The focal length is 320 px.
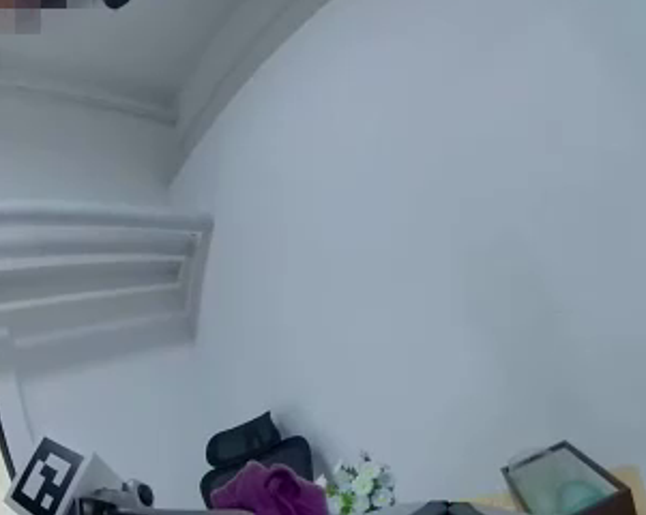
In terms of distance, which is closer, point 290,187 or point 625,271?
point 625,271

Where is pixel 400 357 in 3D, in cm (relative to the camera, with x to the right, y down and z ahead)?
(22.9, 30.7, 96.8)

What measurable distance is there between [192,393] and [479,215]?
1721 mm

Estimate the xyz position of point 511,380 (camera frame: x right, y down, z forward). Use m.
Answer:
(0.490, 0.317, 0.717)

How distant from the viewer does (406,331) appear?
960 millimetres

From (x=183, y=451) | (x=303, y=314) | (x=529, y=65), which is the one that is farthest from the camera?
(x=183, y=451)

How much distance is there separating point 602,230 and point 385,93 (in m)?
0.82

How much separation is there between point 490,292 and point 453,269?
12.8 cm

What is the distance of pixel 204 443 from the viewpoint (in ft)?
5.46

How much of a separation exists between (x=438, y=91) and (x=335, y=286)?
28.04 inches

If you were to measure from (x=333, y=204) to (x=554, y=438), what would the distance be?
3.412 ft

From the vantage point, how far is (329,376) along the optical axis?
1171 mm

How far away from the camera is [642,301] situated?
20.17 inches

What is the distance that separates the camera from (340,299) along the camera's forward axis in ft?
3.78

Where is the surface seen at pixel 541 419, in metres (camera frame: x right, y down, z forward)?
(0.557, 0.414, 0.641)

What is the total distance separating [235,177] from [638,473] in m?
1.80

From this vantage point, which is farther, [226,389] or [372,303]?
[226,389]

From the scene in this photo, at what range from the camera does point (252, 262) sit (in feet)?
4.98

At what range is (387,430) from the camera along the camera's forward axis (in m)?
0.98

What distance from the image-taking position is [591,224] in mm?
626

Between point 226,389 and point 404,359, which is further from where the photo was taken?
point 226,389

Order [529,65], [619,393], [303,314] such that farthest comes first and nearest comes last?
[303,314], [529,65], [619,393]

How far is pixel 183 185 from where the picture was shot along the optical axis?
82.09 inches
